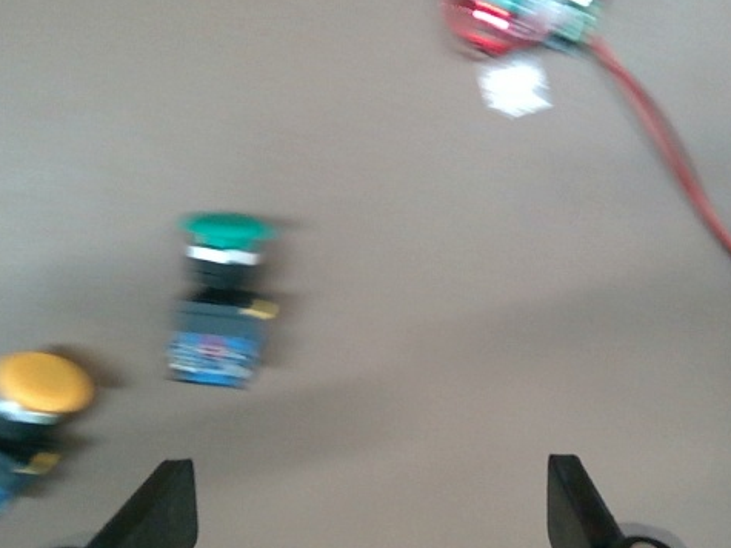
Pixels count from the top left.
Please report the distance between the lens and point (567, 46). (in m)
0.284m
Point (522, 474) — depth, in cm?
32.1cm
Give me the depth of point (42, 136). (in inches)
11.6in
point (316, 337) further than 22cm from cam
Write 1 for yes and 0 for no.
1
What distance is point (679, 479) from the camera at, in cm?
32.2cm
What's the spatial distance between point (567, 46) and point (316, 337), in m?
0.193m
